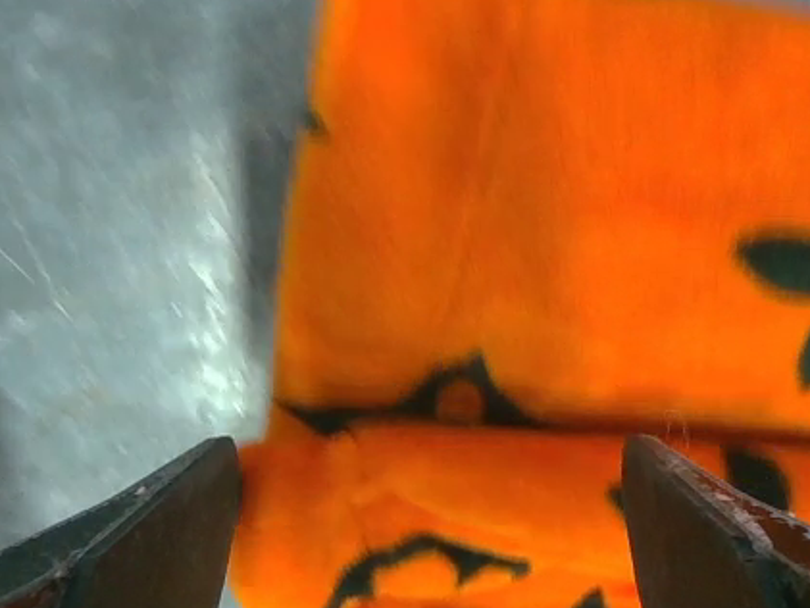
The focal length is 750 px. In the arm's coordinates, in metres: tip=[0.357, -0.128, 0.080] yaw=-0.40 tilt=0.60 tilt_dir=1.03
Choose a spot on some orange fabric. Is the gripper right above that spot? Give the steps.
Orange fabric: pixel (595, 212)
Going straight down, the gripper lands at: (420, 423)
Error right in the image ≈ 0.033 m
Error up in the image ≈ 0.045 m
Image right, in the arm's axes = (cos(yaw), sin(yaw)) = (cos(-0.40), sin(-0.40)) = (0.921, -0.389)
Image up, in the arm's axes = (-sin(yaw), cos(yaw)) = (0.389, 0.921)
Move = error right × image right + error up × image up = 0.033 × (0.921, -0.389) + 0.045 × (0.389, 0.921) = (0.048, 0.029) m
Goal = tip + move = (0.357, -0.128) + (0.048, 0.029) = (0.405, -0.099) m
Length of the move = √(0.048² + 0.029²) = 0.056 m
Lined up (within 0.02 m)? 0.056 ≥ 0.02, so no
